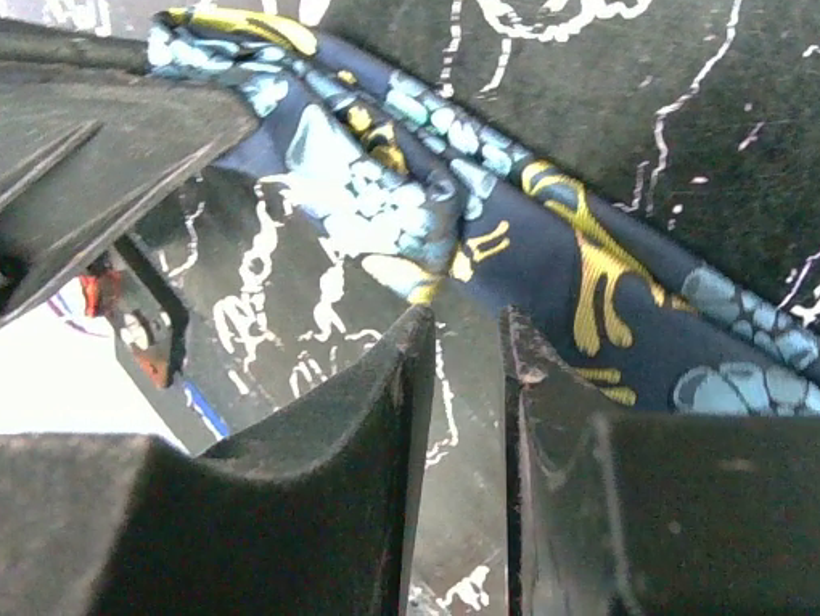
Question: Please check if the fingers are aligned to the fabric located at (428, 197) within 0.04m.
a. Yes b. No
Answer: a

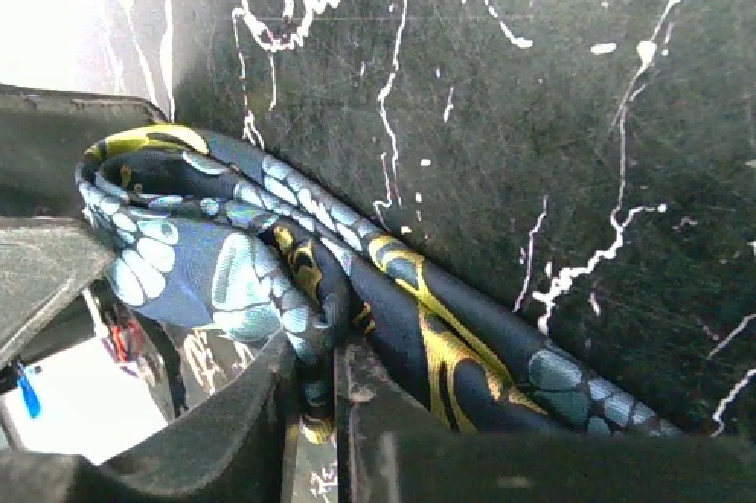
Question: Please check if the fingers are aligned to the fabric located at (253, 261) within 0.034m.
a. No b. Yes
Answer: b

